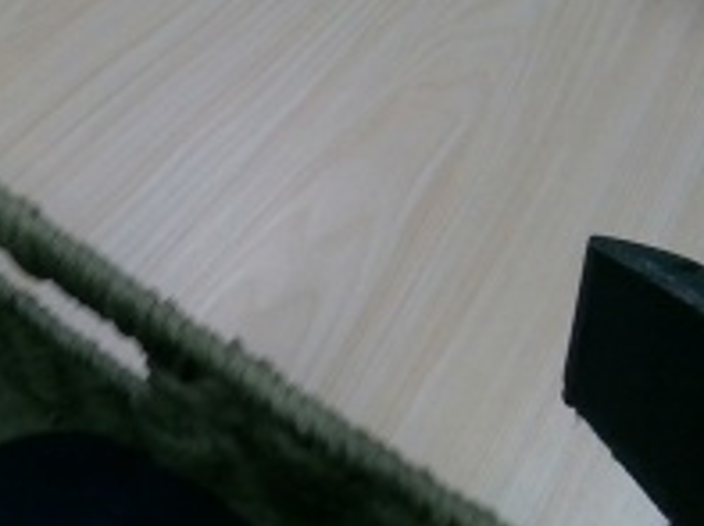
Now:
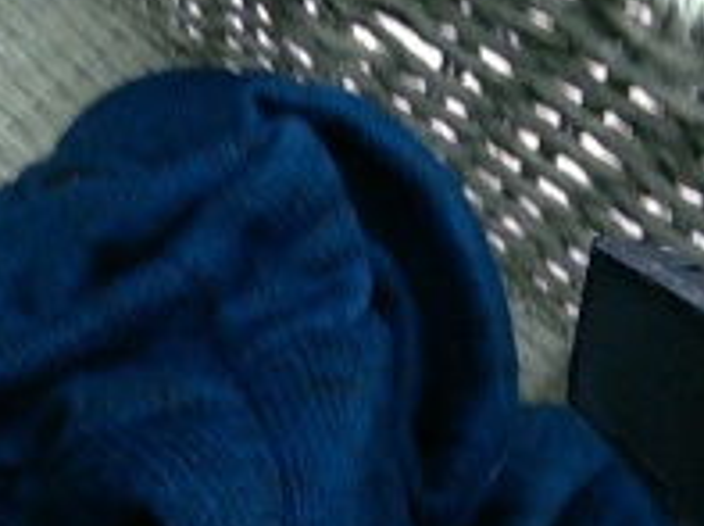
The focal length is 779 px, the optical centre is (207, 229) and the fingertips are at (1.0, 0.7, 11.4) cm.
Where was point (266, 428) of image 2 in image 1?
out of view
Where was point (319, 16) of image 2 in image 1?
[149, 421]
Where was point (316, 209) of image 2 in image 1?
out of view
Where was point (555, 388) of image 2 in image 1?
out of view
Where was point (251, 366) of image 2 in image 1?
out of view
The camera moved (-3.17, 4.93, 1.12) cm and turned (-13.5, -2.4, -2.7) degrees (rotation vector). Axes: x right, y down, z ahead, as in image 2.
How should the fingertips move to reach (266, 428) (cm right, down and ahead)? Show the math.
In image 1: out of view, so can't triangulate
Estimated depth ≈ 12.5 cm
Right of the camera = (x - centre x) × depth / focal length = (266 - 207) × 12.5 / 779 = 0.9 cm
Down from the camera = (y - centre y) × depth / focal length = (428 - 229) × 12.5 / 779 = 3.2 cm
From the fingertips = (right, down, depth) - fingertips = (0.9, 3.2, 12.5) - (1.0, 0.7, 11.4) = (-0.1, 2.5, 1.1) cm
If I closed now, would that point be between the fingertips? no
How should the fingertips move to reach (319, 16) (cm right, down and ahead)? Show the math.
In image 1: (149, 421)
Lens distortion: small
Without the rotation = (149, 421) rotated by (13.5, 2.4, 2.7) degrees = (179, 231)
Shift in y = 231 - 16 = 215 px
Pixels from centre = 231 - 229 = 2 px
Depth = (focal length × move down - pixels from centre × move ahead) / shift = (779 × 4.93 - 2 × 1.12) / 215 = (3840.47 - 2.24) / 215 = 3838.23 / 215 = 17.9 cm
Right of the camera = (x - centre x) × depth / focal length = (319 - 207) × 17.9 / 779 = 2.6 cm
Down from the camera = (y - centre y) × depth / focal length = (16 - 229) × 17.9 / 779 = -4.9 cm
From the fingertips = (right, down, depth) - fingertips = (2.6, -4.9, 17.9) - (1.0, 0.7, 11.4) = (1.6, -5.6, 6.5) cm
If I closed now, would that point be between the fingertips? no
